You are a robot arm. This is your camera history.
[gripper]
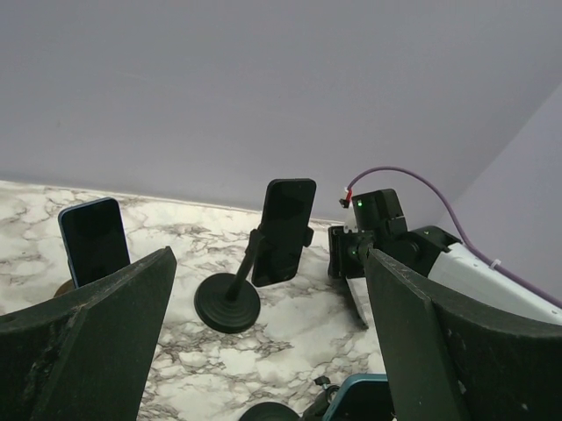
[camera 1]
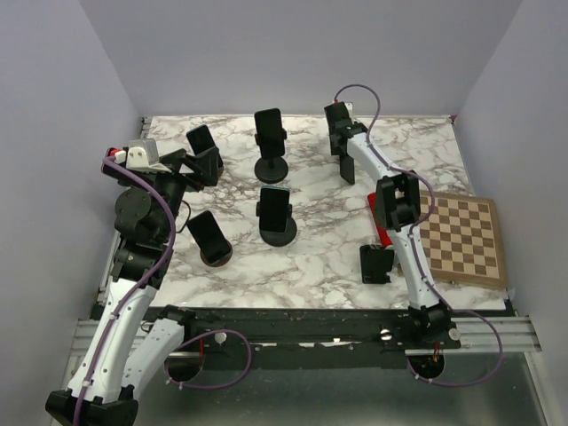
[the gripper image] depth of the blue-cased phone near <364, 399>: 28.4 cm
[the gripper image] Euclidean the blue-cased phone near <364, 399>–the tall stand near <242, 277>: 28.8 cm
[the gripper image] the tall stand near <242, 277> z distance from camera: 53.4 cm
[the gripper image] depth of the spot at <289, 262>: 45.9 cm
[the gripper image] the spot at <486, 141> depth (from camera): 85.6 cm
